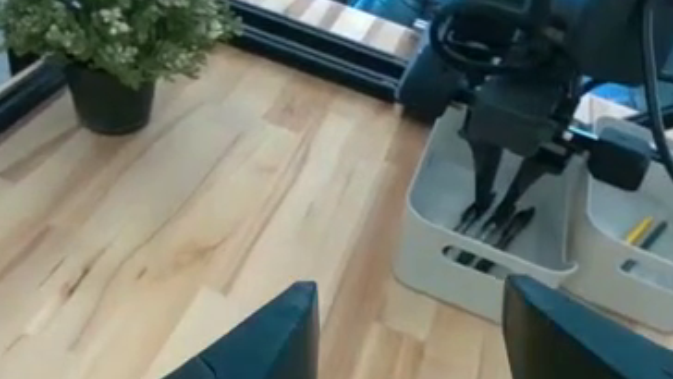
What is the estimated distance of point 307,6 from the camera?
81.9cm

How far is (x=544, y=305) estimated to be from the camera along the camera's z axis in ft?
0.29

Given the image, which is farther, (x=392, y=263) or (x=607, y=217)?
(x=607, y=217)

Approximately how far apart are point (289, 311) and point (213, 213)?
436 mm

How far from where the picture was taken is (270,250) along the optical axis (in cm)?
49.8

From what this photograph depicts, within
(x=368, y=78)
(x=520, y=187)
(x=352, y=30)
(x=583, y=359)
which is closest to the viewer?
(x=583, y=359)

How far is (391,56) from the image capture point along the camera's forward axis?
2.423 feet

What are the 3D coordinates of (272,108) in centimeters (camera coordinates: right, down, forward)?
(-6.7, -8.6, 64.1)

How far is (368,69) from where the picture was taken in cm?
72.0

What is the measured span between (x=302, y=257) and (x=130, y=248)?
0.446 ft

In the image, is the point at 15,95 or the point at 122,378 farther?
the point at 15,95

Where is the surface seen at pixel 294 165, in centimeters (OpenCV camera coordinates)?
(-4.0, -2.3, 58.2)

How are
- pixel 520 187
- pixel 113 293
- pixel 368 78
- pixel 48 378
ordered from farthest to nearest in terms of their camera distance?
pixel 368 78 → pixel 520 187 → pixel 113 293 → pixel 48 378

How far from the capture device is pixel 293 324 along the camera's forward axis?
84mm

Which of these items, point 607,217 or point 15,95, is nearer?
point 15,95

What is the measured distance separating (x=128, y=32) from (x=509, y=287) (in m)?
0.41

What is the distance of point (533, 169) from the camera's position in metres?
0.46

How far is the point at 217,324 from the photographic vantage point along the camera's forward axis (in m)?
0.44

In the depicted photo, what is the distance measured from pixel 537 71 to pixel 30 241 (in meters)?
0.39

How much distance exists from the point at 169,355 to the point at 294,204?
183mm

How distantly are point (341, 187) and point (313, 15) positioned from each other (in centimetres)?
32.6

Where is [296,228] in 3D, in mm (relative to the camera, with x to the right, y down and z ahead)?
(-34, 34, 523)

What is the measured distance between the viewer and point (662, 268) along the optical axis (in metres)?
0.47
